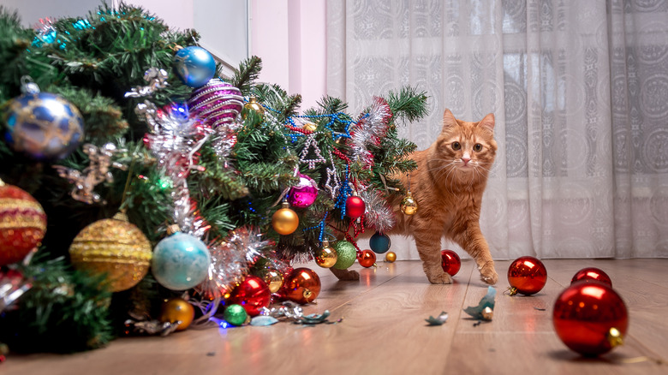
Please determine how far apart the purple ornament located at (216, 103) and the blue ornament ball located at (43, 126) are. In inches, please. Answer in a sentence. It comes to 10.6 in.
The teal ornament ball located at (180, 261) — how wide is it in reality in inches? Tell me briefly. Around 2.5 in, I'd say.
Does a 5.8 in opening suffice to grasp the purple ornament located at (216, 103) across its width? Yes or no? Yes
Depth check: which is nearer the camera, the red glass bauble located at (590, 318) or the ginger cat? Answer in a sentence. The red glass bauble is the nearer one.
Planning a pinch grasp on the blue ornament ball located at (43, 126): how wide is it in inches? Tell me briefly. Just about 3.0 in.
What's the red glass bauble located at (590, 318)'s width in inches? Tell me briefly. 2.7 in wide.
